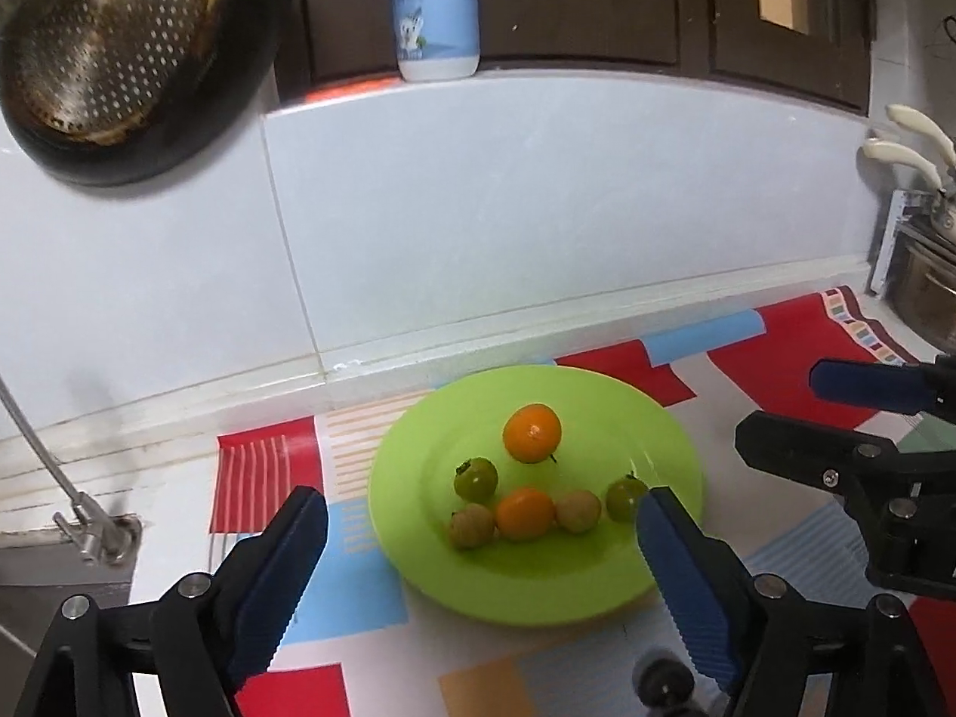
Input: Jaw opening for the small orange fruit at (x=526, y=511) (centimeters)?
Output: About 3.4 centimeters
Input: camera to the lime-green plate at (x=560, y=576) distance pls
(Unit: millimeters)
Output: About 237 millimeters
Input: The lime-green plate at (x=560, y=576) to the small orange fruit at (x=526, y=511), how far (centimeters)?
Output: About 4.2 centimeters
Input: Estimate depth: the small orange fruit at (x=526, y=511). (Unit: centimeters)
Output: About 25.3 centimeters
